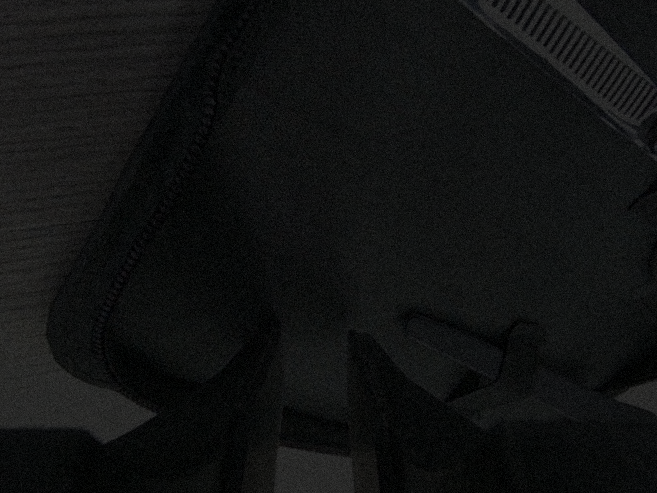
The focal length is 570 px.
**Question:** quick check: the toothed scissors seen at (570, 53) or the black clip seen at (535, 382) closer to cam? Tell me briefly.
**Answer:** It looks like the toothed scissors is nearer.

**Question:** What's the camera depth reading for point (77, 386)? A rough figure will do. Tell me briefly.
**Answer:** Roughly 143 mm.

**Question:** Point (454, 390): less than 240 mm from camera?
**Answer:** yes

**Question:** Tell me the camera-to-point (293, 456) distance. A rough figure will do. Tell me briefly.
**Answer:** That's 194 mm.

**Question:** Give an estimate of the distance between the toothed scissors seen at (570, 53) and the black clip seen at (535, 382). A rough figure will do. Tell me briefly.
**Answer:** About 105 mm apart.

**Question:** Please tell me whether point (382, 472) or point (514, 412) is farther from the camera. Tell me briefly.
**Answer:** Point (514, 412) is farther.

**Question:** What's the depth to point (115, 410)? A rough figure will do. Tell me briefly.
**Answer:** Somewhere near 153 mm.

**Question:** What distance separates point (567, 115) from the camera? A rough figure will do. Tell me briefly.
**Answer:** Maybe 133 mm.

